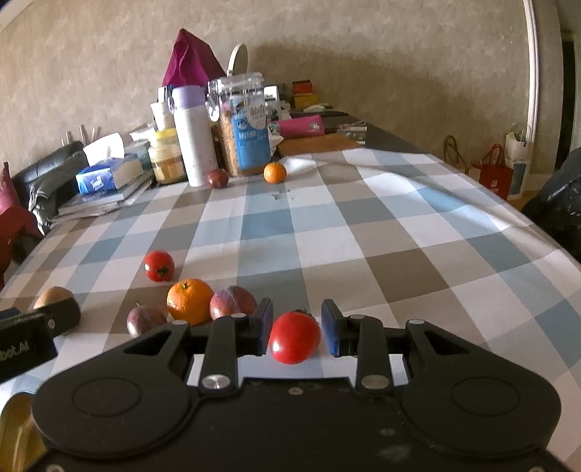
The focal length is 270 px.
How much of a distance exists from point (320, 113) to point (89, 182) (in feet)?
2.99

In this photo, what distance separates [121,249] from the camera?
0.32 m

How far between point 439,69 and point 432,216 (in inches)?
66.45

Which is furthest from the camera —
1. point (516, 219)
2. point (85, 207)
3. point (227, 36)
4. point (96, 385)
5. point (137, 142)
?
point (227, 36)

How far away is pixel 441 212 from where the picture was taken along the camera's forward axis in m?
0.33

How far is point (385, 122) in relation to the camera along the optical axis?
60.79 inches

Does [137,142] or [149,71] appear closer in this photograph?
[137,142]

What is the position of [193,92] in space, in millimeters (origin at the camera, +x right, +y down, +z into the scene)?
(-184, -256, 403)

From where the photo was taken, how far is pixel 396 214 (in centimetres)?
33.1

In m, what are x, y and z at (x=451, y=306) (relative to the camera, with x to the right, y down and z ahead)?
(0.130, 0.058, 0.196)

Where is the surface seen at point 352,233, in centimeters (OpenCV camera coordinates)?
(6.2, -0.5, 30.4)

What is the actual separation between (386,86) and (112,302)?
5.648ft

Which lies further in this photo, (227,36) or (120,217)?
(227,36)

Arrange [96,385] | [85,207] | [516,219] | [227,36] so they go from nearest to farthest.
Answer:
[96,385]
[516,219]
[85,207]
[227,36]

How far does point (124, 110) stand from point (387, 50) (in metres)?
1.67

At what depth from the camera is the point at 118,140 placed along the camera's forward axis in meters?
0.49

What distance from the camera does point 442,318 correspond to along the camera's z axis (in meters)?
0.19

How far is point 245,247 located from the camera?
301 mm

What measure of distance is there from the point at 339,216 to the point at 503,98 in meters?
2.20

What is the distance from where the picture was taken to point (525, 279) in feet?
0.66

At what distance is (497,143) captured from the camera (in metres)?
1.64

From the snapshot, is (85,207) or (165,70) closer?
(85,207)

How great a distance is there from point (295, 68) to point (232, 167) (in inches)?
46.86
